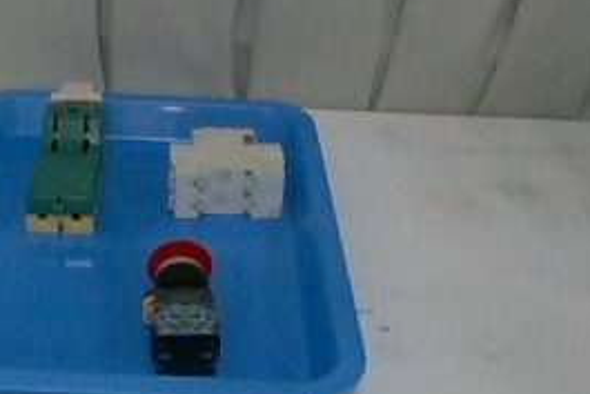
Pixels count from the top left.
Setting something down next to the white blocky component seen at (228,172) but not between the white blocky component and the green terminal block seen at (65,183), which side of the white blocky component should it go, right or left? right
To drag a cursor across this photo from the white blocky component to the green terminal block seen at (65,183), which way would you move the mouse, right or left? left
